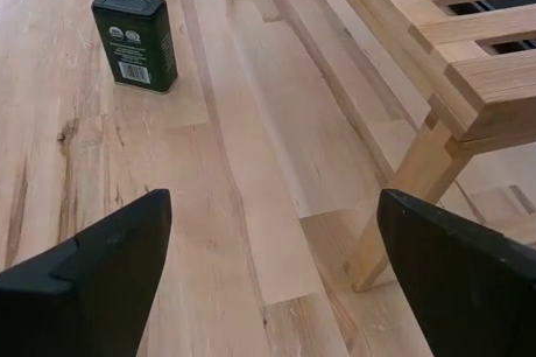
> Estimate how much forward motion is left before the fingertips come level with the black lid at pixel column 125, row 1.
The black lid at pixel column 125, row 1 is 0.243 meters ahead.
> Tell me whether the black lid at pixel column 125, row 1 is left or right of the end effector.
Left, judging by the image.
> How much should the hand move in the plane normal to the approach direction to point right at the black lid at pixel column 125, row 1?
It's 0.109 meters left and 0.058 meters up.
